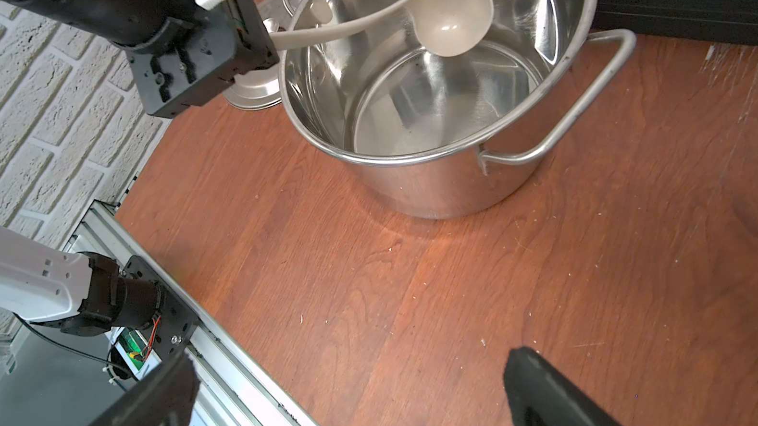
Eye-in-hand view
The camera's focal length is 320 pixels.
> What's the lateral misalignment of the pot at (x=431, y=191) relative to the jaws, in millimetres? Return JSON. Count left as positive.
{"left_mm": -68}
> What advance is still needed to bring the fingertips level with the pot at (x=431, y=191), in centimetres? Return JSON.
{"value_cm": 19.7}
